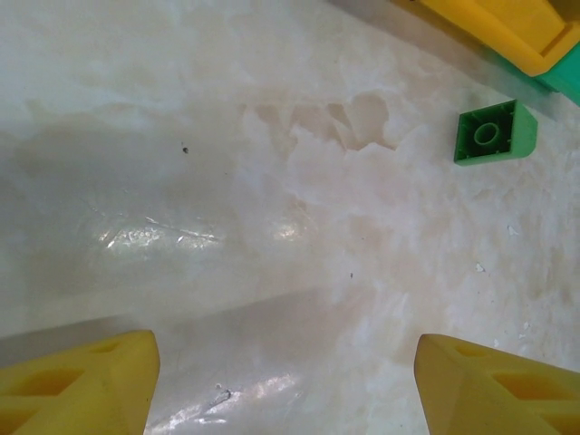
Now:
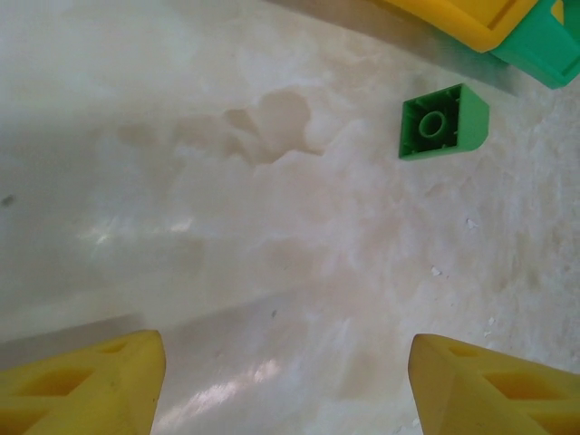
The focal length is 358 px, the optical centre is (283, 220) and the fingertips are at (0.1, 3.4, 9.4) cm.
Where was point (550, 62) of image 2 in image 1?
out of view
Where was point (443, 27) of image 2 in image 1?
[501, 51]
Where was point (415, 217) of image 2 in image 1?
[465, 215]
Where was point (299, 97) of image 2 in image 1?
[380, 100]
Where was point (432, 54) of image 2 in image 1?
[485, 77]
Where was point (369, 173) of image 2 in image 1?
[429, 171]
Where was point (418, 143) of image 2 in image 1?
[472, 149]
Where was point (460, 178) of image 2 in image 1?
[504, 188]
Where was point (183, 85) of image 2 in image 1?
[301, 80]
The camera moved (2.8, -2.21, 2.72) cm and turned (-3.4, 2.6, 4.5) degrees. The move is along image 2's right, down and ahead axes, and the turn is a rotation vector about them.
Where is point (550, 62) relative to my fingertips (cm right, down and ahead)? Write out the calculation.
Same point in image 1: out of view, so can't triangulate
Depth by eye ≈ 22.9 cm
Right of the camera ≈ 17.3 cm
Down from the camera ≈ -10.3 cm
From the fingertips = (right, down, depth) − fingertips = (17.3, -10.3, 22.9) − (0.1, 3.4, 9.4) = (17.2, -13.7, 13.5) cm
Would closing now pinch that exact spot? no
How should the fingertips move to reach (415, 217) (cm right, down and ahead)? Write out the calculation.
Same point in image 1: (465, 215)
Lens distortion: small
With the camera's turn undone = (465, 215) rotated by (3.4, -2.6, -4.5) degrees = (444, 181)
Disparity in y = 181 − 217 = -36 px
Pixels from centre = 181 − 220 = -39 px
Depth = (focal length × move down − pixels from centre × move ahead) ÷ disparity = (358 × (-2.21) − (-39) × 2.72) ÷ (-36) = (-791.18 − (-106.08)) ÷ (-36) = -685.1 ÷ (-36) = 19.0 cm
Right of the camera = (x − centre x) × depth ÷ focal length = (415 − 283) × 19.0 ÷ 358 = 7.0 cm
Down from the camera = (y − centre y) × depth ÷ focal length = (217 − 220) × 19.0 ÷ 358 = -0.2 cm
From the fingertips = (right, down, depth) − fingertips = (7.0, -0.2, 19.0) − (0.1, 3.4, 9.4) = (6.9, -3.6, 9.6) cm
Would closing now pinch that exact spot? no
